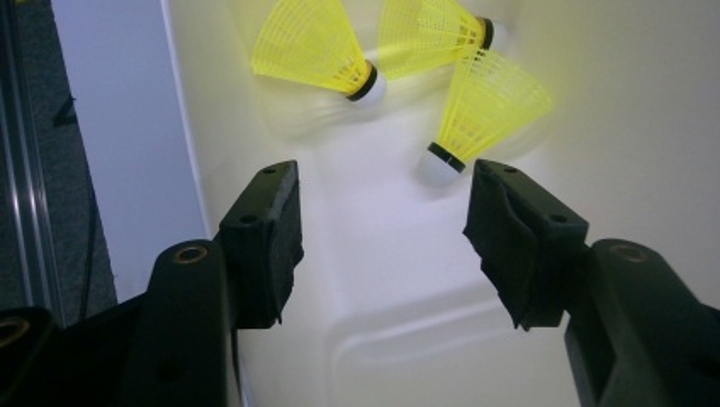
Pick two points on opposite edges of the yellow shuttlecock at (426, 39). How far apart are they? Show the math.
True span ≈ 8.1 cm
Endpoints: (379, 39), (503, 39)
Span in the image = 503 - 379 = 124 px
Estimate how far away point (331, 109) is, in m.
0.250
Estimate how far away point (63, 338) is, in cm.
6.4
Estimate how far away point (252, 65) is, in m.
0.208
